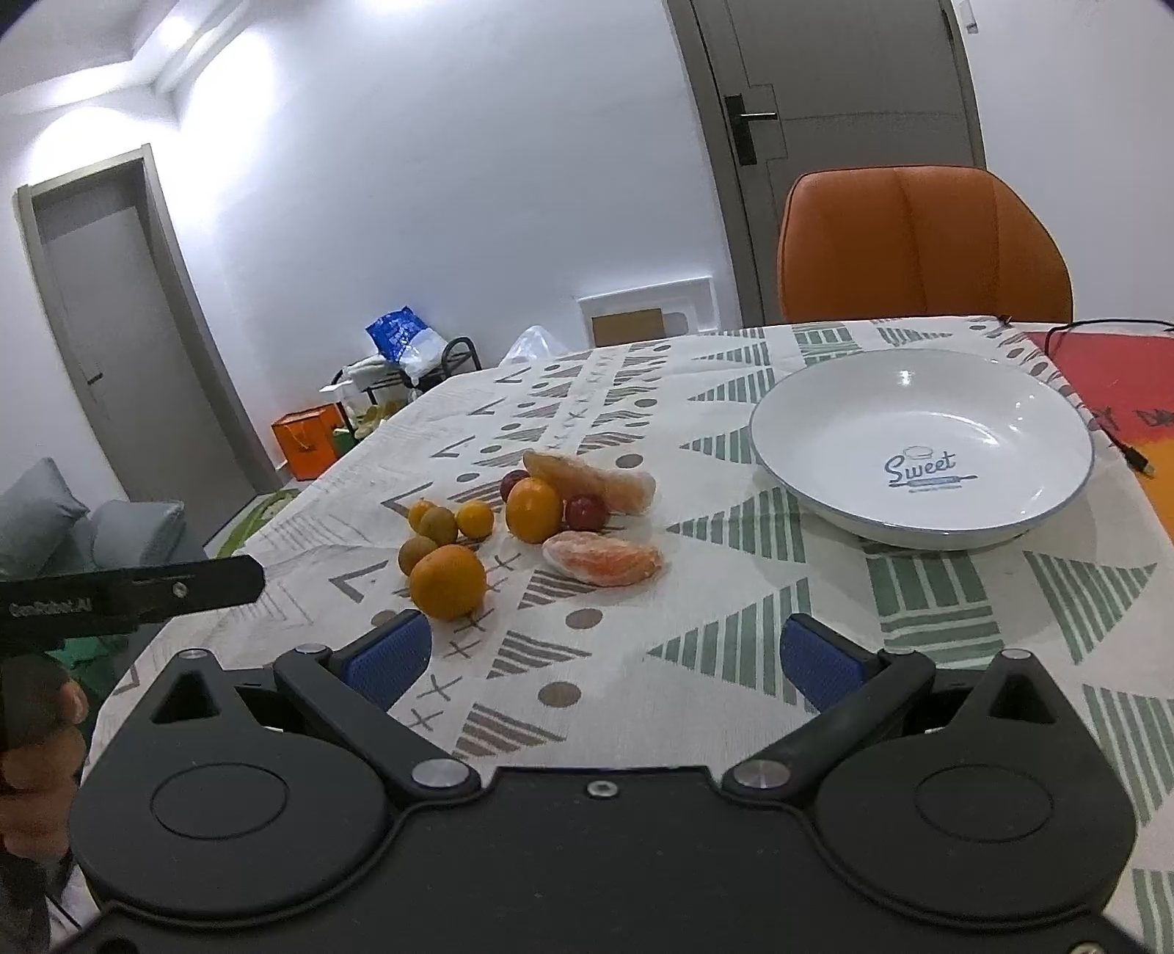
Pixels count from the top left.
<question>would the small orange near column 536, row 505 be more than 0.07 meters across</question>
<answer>No.</answer>
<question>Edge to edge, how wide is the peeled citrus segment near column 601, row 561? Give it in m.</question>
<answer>0.025 meters.</answer>
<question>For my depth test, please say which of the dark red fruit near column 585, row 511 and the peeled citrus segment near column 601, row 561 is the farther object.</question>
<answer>The dark red fruit.</answer>
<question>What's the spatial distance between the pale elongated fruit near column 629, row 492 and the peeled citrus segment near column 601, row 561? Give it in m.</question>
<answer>0.050 meters.</answer>
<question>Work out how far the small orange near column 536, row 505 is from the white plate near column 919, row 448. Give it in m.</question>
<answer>0.237 meters.</answer>
